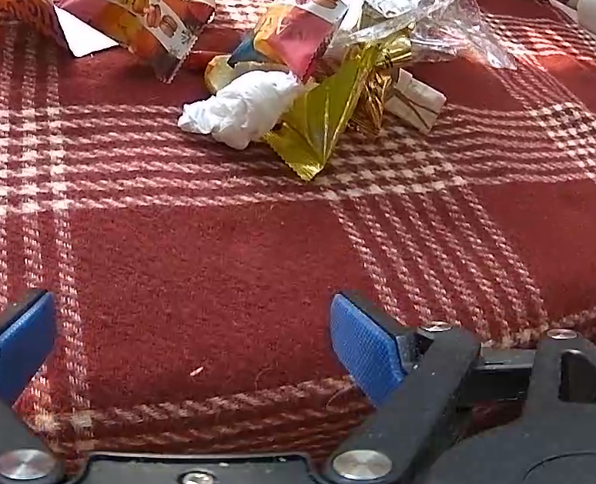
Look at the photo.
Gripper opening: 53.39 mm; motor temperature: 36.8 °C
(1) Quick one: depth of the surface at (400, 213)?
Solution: 0.280 metres, roughly.
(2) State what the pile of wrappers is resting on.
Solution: The wrappers are resting on a red plaid blanket or cloth.
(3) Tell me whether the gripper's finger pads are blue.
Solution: Yes, the gripper's finger pads are blue.
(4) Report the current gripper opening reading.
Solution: 53.39 mm
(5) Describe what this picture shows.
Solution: A black gripper with blue pads faces a red plaid cloth, with colourful snack wrappers, a crumpled white tissue and clear plastic piled at the far side.
